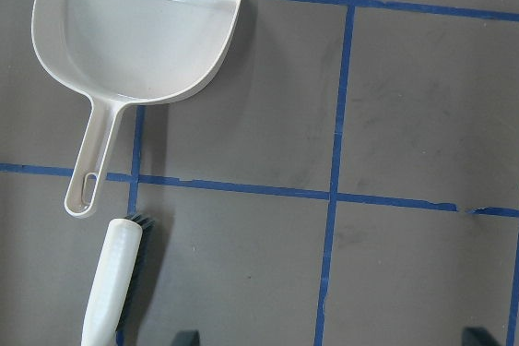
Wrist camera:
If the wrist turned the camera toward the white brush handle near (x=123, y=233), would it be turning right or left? left
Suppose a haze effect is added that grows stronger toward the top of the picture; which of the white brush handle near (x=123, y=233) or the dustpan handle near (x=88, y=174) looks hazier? the dustpan handle
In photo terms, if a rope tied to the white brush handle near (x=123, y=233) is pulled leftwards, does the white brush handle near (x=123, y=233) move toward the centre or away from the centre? away from the centre
